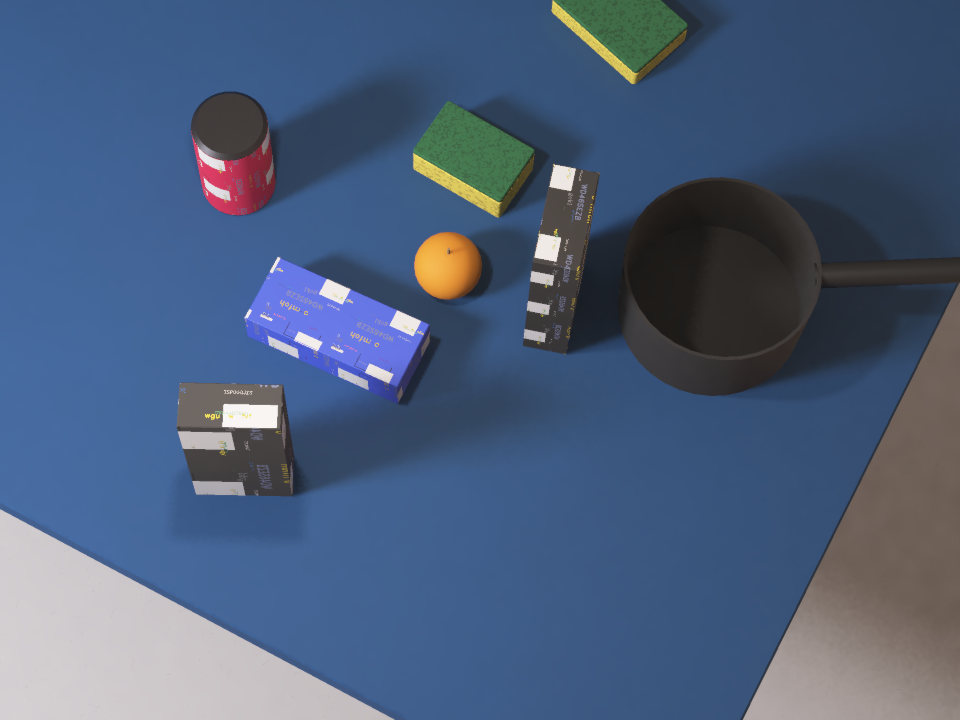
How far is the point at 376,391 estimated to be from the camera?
2042 mm

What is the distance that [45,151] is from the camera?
2126 millimetres

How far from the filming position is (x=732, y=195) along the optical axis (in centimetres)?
205.2

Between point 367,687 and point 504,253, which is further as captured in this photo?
point 504,253

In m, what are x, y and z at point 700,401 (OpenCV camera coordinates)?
(0.194, 0.036, 2.056)

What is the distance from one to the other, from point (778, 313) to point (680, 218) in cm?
12.1

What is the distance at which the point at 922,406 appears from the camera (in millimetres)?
2757

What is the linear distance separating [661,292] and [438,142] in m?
0.240

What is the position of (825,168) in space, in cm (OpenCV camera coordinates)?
(31.6, -17.5, 214.0)

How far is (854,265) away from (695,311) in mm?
158

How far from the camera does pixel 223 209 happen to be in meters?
2.097

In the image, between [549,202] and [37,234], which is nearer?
[549,202]

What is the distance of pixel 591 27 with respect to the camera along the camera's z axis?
215.3cm

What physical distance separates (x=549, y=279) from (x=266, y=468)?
283 millimetres

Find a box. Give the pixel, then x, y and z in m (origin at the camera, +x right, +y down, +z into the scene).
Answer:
(337,330), at (-0.123, -0.026, 2.023)

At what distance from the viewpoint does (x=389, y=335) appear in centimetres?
202.3

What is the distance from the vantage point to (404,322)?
2.027 metres
